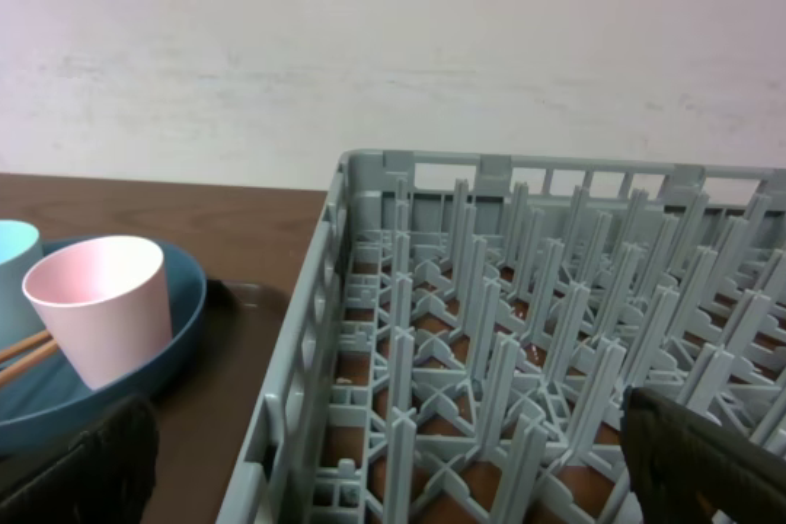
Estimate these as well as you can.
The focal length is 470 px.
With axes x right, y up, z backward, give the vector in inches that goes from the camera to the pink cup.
(-5.8, -1.2, -10.3)
